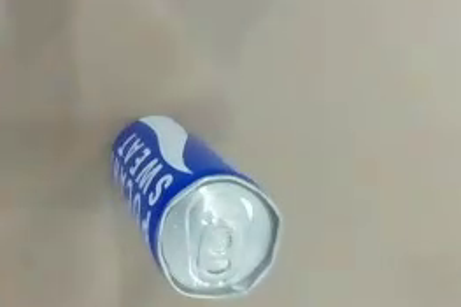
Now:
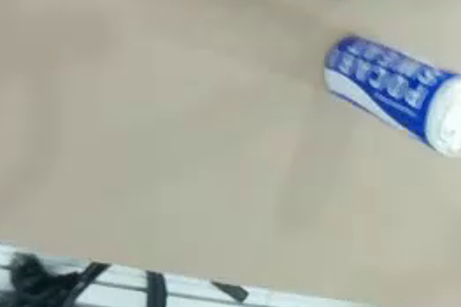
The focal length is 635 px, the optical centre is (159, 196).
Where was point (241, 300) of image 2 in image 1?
out of view
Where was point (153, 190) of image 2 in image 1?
out of view
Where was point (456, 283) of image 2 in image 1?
out of view
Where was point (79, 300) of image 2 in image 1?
out of view
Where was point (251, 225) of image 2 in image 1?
out of view
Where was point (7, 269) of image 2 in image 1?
out of view
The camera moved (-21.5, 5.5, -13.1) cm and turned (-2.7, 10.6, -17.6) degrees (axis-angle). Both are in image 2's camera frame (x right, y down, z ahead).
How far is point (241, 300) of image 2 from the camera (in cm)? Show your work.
Match in image 1: out of view, so can't triangulate
Estimated depth ≈ 71.0 cm
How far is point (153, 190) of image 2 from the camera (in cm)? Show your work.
Match in image 1: out of view, so can't triangulate
Estimated depth ≈ 48.5 cm
